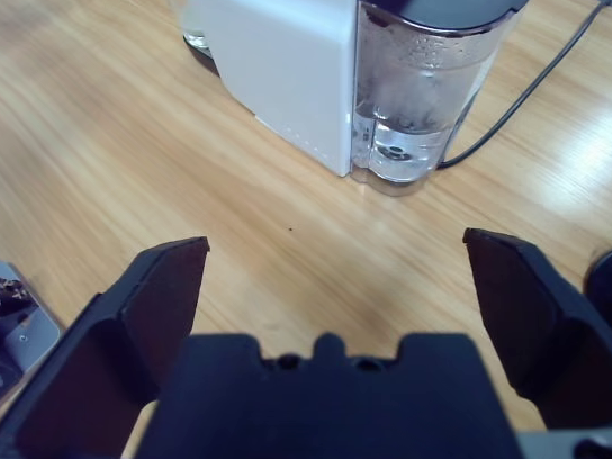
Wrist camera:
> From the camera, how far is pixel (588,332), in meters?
0.063 m
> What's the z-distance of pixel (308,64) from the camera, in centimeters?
24.5 cm
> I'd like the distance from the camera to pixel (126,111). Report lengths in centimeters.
39.7 cm
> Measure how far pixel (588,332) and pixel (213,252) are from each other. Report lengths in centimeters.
28.9 cm
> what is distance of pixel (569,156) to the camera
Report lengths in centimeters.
32.2 cm
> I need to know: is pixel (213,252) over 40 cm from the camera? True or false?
false
